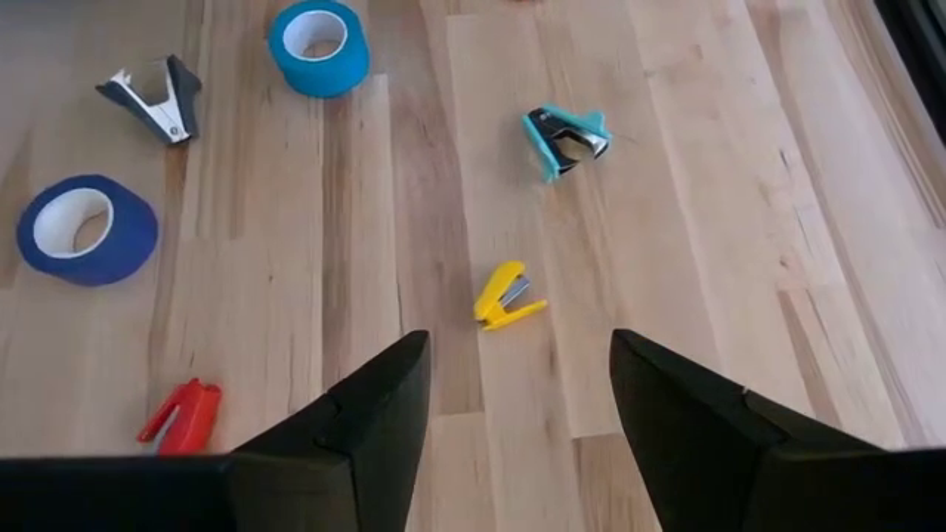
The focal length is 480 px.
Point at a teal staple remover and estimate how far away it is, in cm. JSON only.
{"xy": [550, 123], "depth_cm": 30.4}
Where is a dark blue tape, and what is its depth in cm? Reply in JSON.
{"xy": [113, 260], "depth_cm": 27.1}
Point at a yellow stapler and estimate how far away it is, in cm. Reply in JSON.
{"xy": [507, 285], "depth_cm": 26.7}
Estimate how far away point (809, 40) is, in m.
0.343
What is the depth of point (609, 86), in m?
0.330
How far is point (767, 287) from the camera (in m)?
0.284
